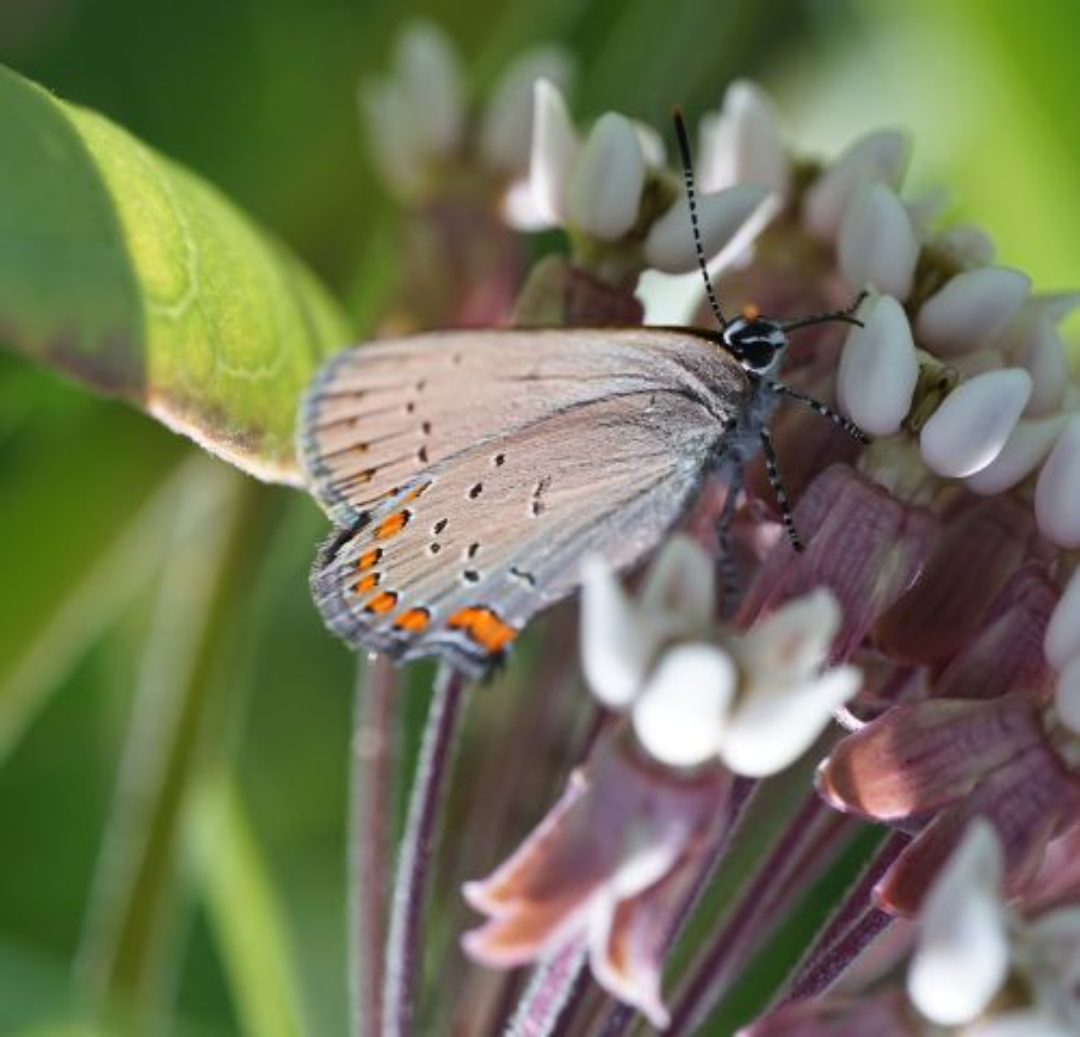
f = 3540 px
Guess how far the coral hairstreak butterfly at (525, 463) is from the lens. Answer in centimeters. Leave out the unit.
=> 13.6
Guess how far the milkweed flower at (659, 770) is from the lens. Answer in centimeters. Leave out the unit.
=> 12.3
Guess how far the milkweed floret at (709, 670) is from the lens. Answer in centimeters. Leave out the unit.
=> 12.0
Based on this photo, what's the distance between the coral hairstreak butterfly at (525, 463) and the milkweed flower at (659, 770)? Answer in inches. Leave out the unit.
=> 0.7
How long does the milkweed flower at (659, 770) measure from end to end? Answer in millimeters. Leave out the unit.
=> 16
